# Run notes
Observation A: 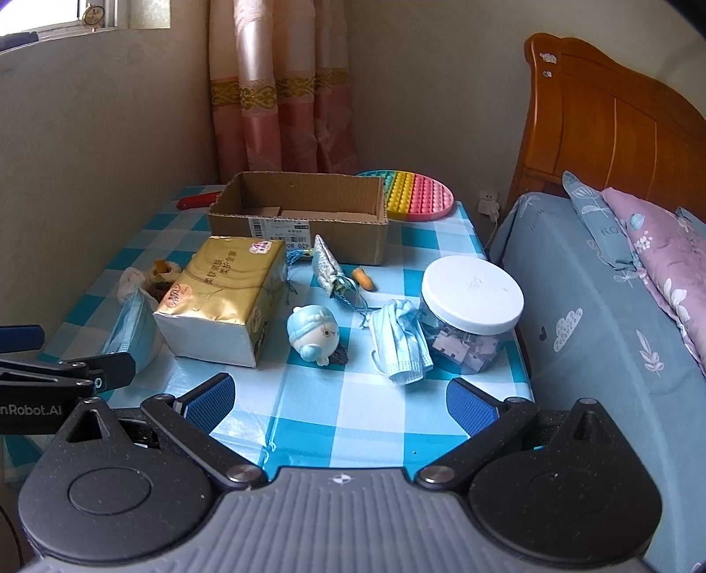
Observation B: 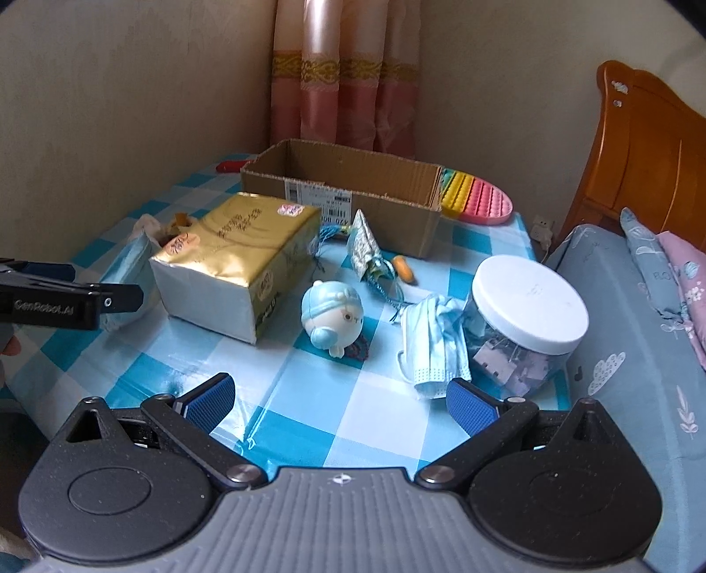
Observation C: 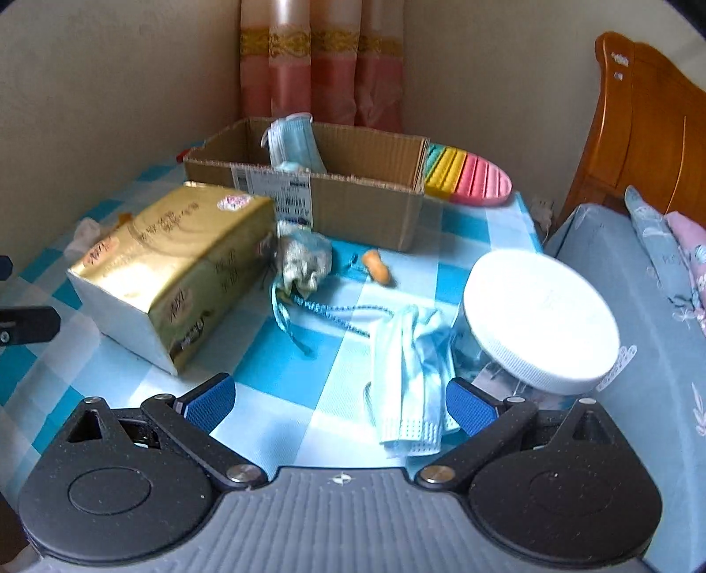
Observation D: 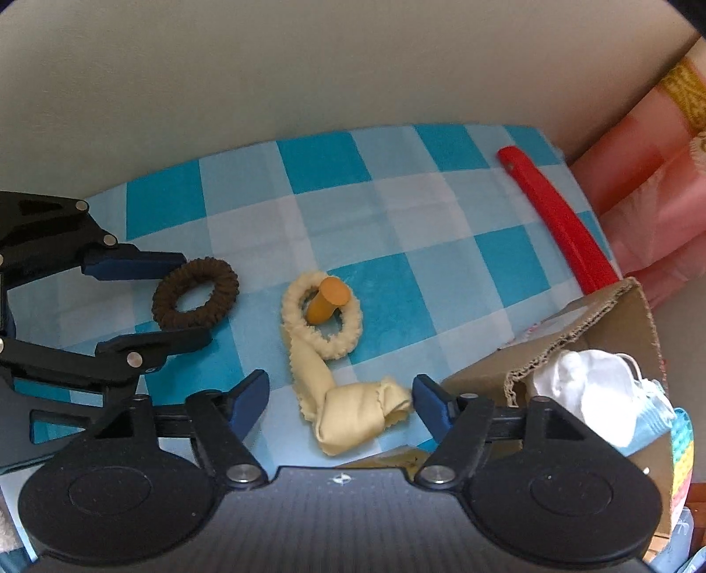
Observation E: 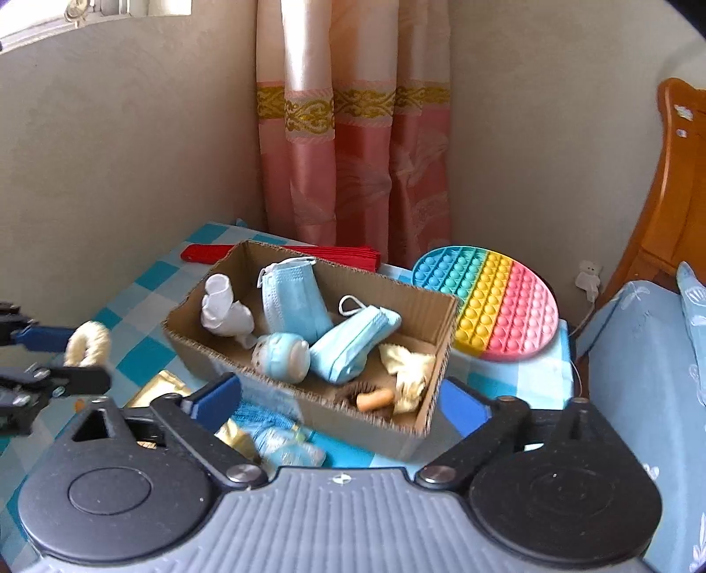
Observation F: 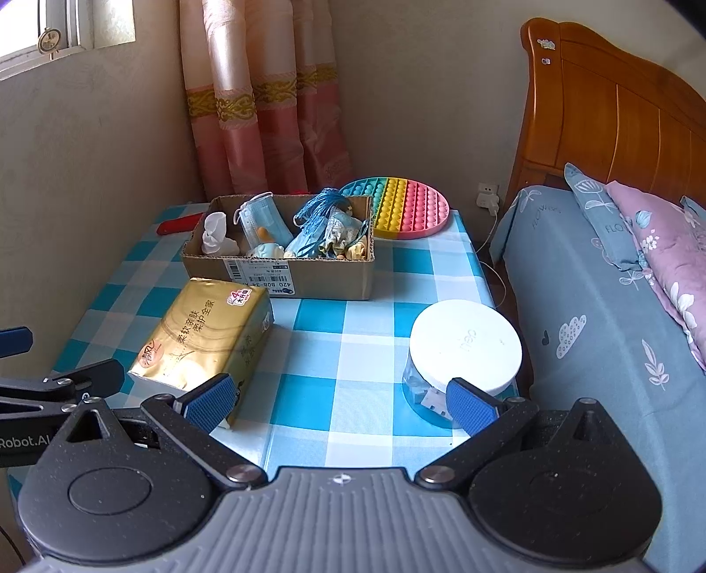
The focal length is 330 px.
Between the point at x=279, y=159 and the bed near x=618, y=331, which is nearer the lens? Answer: bed near x=618, y=331
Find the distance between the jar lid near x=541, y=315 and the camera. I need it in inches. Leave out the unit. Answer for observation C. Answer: 5.8
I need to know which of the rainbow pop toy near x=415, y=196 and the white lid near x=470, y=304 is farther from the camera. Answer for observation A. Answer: rainbow pop toy
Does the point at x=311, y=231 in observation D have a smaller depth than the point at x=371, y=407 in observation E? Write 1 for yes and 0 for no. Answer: 1
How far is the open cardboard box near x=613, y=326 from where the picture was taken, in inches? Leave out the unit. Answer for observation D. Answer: 6.6
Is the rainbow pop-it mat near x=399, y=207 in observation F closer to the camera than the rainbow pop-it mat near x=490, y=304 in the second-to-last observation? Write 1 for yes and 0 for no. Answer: 0
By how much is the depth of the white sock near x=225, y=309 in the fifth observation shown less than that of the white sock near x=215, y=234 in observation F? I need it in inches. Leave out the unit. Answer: 4.0
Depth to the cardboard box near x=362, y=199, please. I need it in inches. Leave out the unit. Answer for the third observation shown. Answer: 10.3
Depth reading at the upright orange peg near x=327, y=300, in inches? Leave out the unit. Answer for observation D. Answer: 6.4
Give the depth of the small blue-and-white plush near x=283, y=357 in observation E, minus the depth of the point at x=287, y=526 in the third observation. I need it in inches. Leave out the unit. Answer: 8.5
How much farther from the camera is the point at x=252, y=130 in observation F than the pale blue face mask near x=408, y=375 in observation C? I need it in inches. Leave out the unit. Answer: 15.1
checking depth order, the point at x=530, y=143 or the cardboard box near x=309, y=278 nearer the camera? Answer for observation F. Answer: cardboard box near x=309, y=278
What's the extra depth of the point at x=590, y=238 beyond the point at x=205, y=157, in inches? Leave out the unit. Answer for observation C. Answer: 15.8
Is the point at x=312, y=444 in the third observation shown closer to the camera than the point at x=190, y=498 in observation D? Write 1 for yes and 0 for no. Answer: 0
